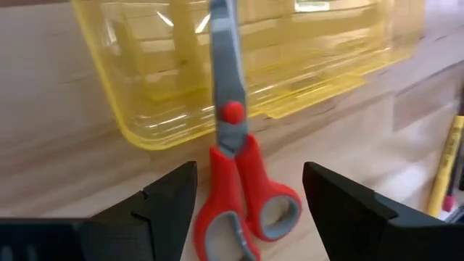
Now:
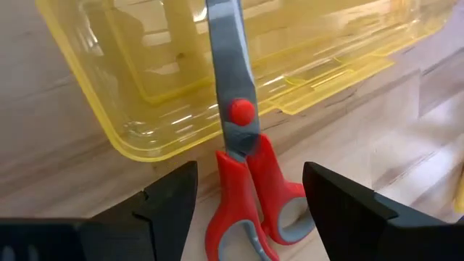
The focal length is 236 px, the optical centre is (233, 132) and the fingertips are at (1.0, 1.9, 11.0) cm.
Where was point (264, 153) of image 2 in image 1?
[251, 151]
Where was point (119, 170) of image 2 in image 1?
[122, 158]
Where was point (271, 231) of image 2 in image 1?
[254, 226]
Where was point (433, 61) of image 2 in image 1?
[406, 84]
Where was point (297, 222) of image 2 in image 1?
[279, 221]
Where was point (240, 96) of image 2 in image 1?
[233, 98]
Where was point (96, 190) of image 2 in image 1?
[99, 174]
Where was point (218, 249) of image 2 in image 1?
[205, 239]
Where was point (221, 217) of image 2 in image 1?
[209, 209]
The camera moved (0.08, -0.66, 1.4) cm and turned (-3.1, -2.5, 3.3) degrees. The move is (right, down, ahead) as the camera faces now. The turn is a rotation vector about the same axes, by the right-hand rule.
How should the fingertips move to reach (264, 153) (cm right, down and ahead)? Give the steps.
Same point in image 1: (251, 151)
Lens distortion: small
With the camera's turn undone = (251, 151) rotated by (3.1, 2.5, -3.3) degrees = (262, 137)
Disparity in y = 137 − 153 = -16 px
Pixels from centre = 137 − 132 = 5 px
Depth = (focal length × move down − pixels from centre × move ahead) / disparity = (236 × (-0.66) − 5 × 1.4) / (-16) = (-155.76 − 7) / (-16) = -162.76 / (-16) = 10.2 cm
Right of the camera = (x − centre x) × depth / focal length = (264 − 233) × 10.2 / 236 = 1.3 cm
Down from the camera = (y − centre y) × depth / focal length = (153 − 132) × 10.2 / 236 = 0.9 cm
From the fingertips = (right, down, depth) − fingertips = (1.3, 0.9, 10.2) − (1.0, 1.9, 11.0) = (0.3, -1.0, -0.8) cm
Between the fingers? maybe
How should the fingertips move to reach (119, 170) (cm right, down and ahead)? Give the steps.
Same point in image 1: (122, 158)
Lens distortion: small
With the camera's turn undone = (122, 158) rotated by (3.1, 2.5, -3.3) degrees = (136, 151)
Disparity in y = 151 − 170 = -19 px
Pixels from centre = 151 − 132 = 19 px
Depth = (focal length × move down − pixels from centre × move ahead) / disparity = (236 × (-0.66) − 19 × 1.4) / (-19) = (-155.76 − 26.6) / (-19) = -182.36 / (-19) = 9.6 cm
Right of the camera = (x − centre x) × depth / focal length = (119 − 233) × 9.6 / 236 = -4.6 cm
Down from the camera = (y − centre y) × depth / focal length = (170 − 132) × 9.6 / 236 = 1.5 cm
From the fingertips = (right, down, depth) − fingertips = (-4.6, 1.5, 9.6) − (1.0, 1.9, 11.0) = (-5.6, -0.4, -1.4) cm
Between the fingers? no
